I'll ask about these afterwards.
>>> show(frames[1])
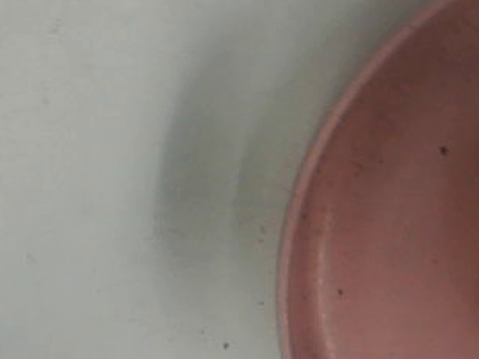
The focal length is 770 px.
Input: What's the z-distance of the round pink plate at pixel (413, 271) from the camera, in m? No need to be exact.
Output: 0.26 metres.
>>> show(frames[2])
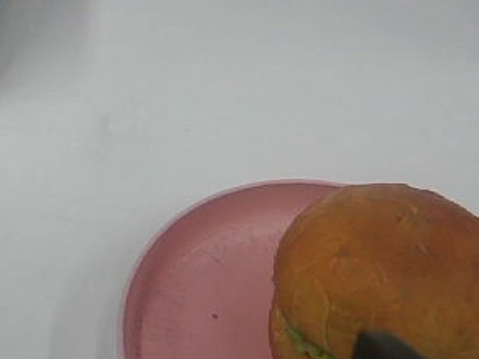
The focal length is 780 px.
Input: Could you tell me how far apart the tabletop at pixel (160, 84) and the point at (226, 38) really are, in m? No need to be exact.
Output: 0.07 metres.
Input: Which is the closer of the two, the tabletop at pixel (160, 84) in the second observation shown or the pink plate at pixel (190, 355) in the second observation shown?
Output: The pink plate.
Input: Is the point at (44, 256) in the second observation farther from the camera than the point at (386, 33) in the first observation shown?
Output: Yes.
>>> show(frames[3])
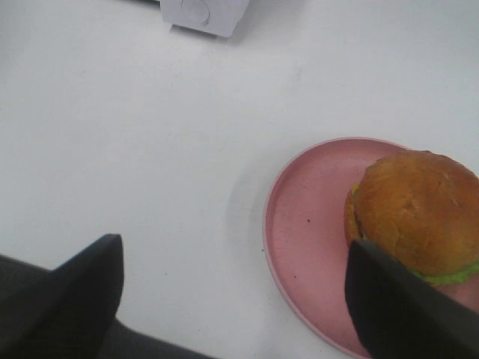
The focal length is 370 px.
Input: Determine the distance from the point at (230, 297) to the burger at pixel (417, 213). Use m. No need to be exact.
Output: 0.17 metres.
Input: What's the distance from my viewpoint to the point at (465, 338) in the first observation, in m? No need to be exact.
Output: 0.26 metres.
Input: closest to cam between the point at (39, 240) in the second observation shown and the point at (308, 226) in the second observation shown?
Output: The point at (308, 226) in the second observation shown.
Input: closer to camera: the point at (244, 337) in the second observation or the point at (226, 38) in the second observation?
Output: The point at (244, 337) in the second observation.
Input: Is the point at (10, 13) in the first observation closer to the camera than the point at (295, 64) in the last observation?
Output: Yes.
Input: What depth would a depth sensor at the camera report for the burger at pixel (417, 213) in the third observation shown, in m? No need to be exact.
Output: 0.26 metres.
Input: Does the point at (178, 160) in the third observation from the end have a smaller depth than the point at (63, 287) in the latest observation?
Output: No.
